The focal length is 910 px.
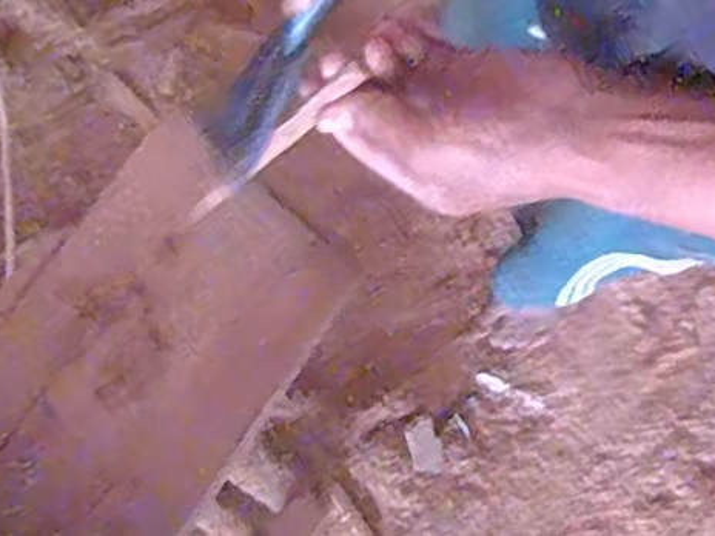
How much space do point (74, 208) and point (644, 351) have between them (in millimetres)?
884

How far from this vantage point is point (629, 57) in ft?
1.246

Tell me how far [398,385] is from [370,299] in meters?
0.119

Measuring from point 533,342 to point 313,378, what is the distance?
0.977 ft

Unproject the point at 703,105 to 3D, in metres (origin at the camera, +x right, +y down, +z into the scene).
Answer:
(0.136, -0.064, 0.355)

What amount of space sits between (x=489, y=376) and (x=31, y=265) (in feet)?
2.597

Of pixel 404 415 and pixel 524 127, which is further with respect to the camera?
pixel 404 415

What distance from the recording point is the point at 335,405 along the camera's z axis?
1.175 metres

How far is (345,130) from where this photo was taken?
0.438 meters

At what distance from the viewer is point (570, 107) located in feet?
1.248

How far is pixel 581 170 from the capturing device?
1.257ft

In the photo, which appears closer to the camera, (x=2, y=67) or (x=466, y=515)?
(x=2, y=67)

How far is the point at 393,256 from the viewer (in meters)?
1.206

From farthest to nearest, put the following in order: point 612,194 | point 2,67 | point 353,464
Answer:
point 353,464 > point 2,67 > point 612,194

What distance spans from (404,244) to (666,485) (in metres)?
0.465

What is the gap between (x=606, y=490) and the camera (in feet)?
3.876

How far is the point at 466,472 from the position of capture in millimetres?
1181

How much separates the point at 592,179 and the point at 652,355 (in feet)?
2.881

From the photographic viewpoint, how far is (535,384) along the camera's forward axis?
1.203m

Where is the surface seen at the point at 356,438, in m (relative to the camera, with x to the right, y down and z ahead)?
(-0.001, 0.220, 1.170)

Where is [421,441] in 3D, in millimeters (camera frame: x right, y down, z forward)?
(83, 225, 1178)

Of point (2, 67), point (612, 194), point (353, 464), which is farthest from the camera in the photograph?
point (353, 464)

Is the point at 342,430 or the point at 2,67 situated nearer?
the point at 2,67
